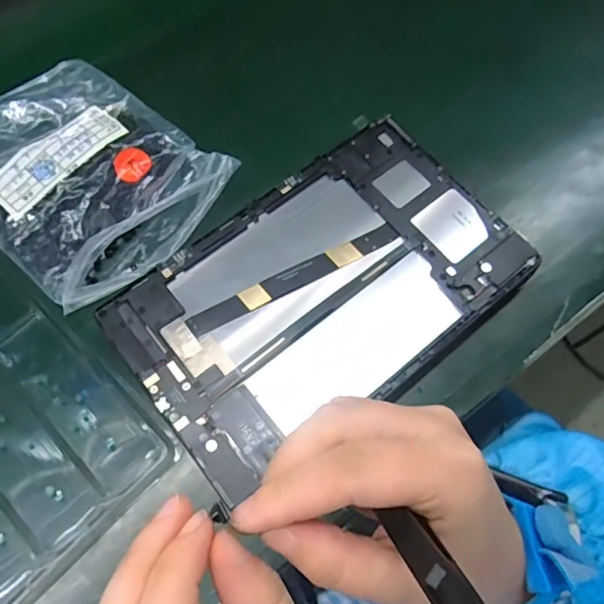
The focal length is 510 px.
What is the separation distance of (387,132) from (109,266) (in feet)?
0.70

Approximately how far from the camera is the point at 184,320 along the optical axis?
0.999ft

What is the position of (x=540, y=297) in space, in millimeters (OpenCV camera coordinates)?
(160, -3, 335)

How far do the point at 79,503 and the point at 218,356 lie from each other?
113mm

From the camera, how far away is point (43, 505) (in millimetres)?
290

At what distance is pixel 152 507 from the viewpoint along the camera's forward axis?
28.9 cm

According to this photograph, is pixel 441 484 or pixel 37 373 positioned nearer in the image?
pixel 441 484

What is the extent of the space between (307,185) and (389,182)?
0.181 ft

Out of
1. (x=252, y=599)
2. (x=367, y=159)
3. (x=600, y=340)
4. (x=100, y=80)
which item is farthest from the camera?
(x=600, y=340)

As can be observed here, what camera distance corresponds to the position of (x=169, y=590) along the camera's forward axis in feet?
0.43

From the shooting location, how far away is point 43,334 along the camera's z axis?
1.065ft

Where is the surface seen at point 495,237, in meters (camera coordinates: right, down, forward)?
(0.125, -0.041, 0.323)

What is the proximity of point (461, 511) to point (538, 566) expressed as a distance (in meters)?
0.06

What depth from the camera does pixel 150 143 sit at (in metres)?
0.37

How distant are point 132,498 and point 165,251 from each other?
0.15 metres

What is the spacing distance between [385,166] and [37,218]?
0.24m

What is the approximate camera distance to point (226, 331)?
0.991 ft

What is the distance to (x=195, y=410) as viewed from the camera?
0.28 m

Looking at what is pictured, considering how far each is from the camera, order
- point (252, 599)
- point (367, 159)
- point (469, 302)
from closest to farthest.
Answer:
point (252, 599) < point (469, 302) < point (367, 159)

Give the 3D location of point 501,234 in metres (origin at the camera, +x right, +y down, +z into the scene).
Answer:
(0.128, -0.043, 0.323)

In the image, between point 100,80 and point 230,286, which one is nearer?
point 230,286

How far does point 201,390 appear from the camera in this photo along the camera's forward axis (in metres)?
0.29

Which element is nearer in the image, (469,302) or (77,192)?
(469,302)
